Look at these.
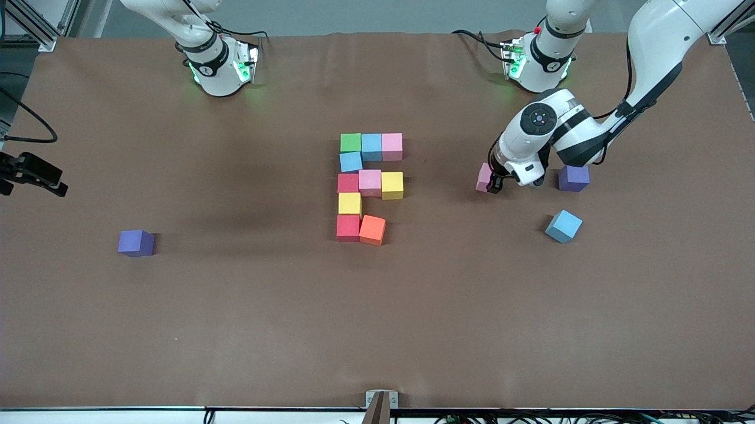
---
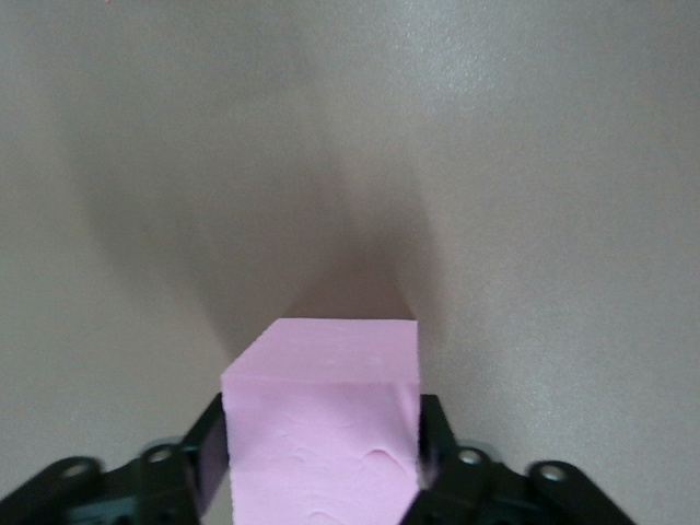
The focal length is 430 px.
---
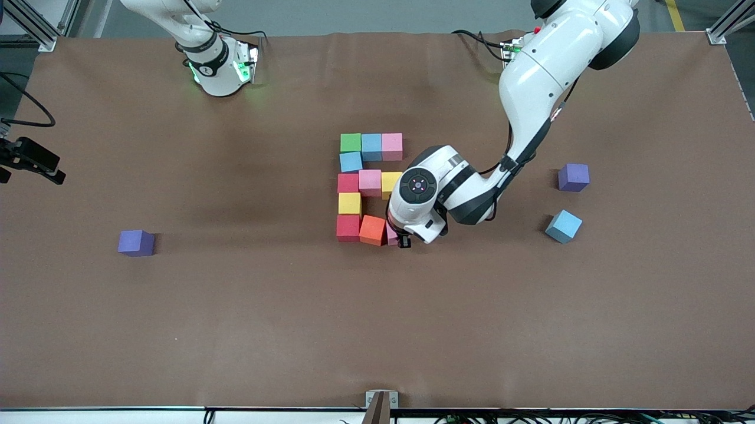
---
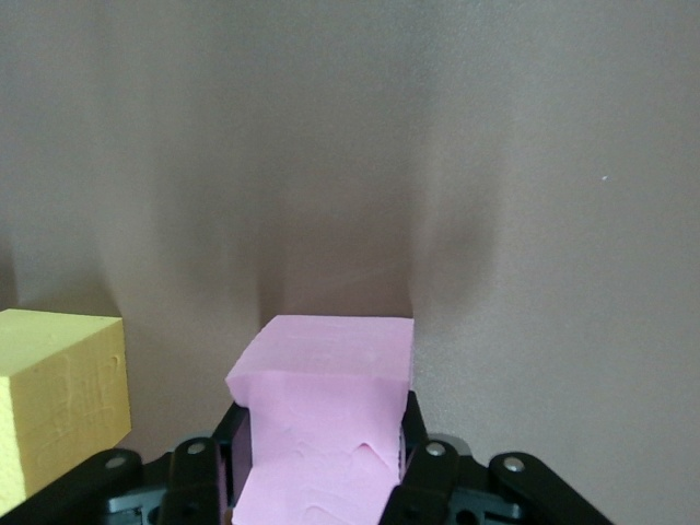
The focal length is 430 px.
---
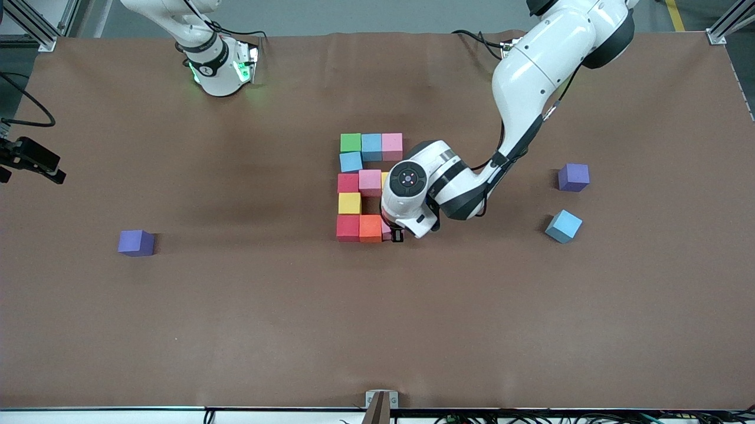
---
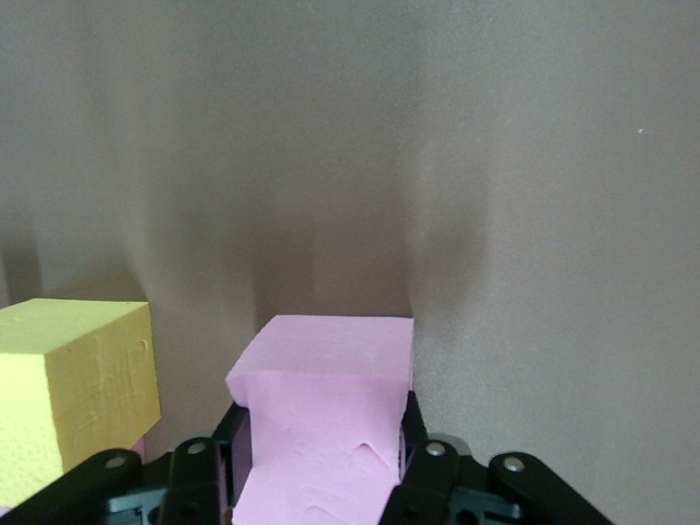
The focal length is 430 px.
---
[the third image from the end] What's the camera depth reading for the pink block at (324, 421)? 5.3 in
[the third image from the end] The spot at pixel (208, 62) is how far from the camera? 6.7 in
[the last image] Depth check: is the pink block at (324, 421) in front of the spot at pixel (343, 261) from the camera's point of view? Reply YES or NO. YES
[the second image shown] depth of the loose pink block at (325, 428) 5.0 in
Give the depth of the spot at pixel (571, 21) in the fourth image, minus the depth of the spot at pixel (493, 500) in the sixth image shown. 2.1 in
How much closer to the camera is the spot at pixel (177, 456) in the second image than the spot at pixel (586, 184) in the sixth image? 2.1 in
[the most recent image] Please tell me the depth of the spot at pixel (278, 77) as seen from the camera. 6.7 in
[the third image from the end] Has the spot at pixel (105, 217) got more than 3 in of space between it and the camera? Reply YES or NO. YES
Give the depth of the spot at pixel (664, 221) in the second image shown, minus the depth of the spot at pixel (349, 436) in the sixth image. 1.2 in
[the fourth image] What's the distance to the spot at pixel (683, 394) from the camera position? 7.1 in
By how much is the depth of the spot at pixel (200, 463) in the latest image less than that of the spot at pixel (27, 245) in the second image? 3.6 in
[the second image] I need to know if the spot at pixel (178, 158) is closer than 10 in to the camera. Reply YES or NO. YES
